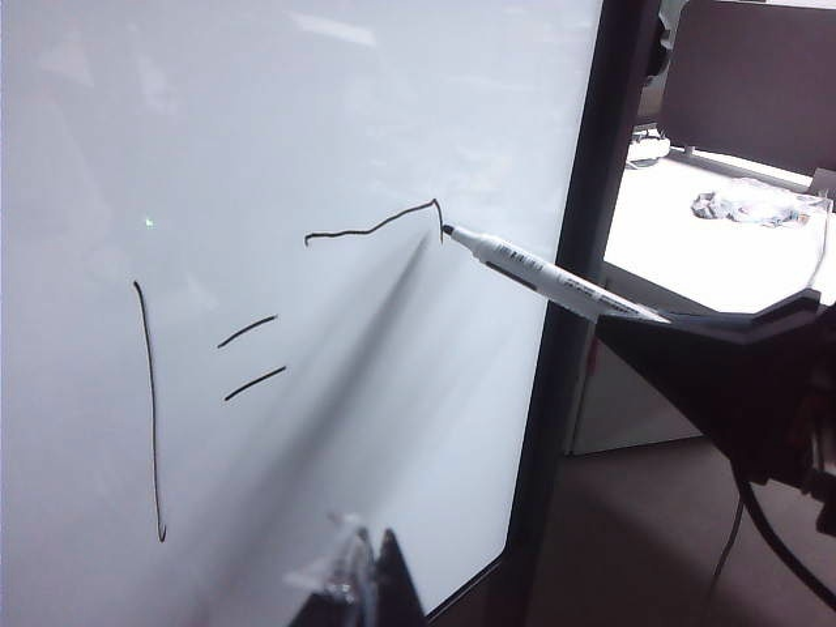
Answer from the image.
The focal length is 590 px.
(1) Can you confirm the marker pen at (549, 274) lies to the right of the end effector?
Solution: Yes.
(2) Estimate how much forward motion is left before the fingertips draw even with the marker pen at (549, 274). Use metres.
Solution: 0.186
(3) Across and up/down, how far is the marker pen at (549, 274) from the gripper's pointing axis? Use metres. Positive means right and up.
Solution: 0.063, -0.038
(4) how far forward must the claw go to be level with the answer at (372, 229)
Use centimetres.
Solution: 19.8
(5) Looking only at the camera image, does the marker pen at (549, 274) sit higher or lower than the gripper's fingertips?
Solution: Higher.
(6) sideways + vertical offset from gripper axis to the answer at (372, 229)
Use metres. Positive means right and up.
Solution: -0.019, -0.020
